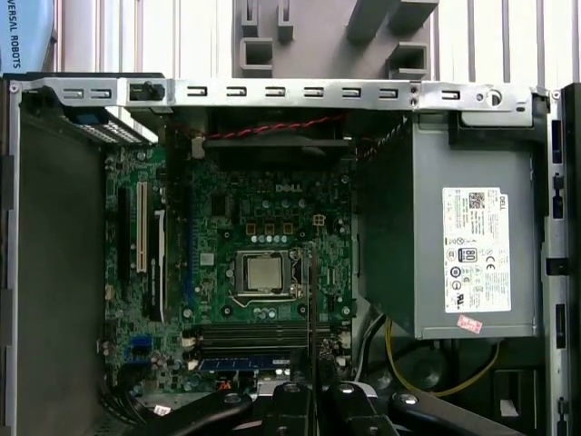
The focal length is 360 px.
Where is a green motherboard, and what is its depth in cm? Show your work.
Position in the image: (211, 247)
Edge pixels: (105, 268), (351, 271)
Apparent span = √((351 - 105)² + (271 - 268)²) = 246 px
Actual span ≈ 24.2 cm
Distance from the camera = focal length × actual span / apparent span = 360 × 24.2 / 246 = 35.4 cm
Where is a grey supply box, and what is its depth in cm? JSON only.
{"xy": [475, 141], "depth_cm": 21.8}
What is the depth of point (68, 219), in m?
0.29
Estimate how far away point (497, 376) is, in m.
0.23
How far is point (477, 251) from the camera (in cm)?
22.3
